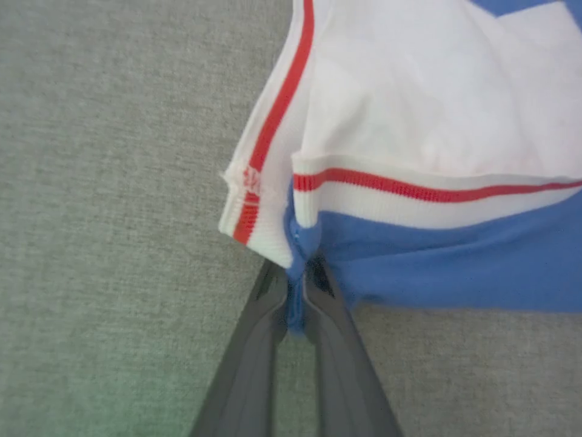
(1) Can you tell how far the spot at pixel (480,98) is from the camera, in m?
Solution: 0.112 m
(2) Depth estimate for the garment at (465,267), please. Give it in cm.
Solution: 10.0 cm
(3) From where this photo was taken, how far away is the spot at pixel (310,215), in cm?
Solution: 9.0 cm
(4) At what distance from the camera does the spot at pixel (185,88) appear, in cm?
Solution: 10.8 cm
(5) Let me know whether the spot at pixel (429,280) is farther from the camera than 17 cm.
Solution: no
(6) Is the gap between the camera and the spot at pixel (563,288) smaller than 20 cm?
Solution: yes
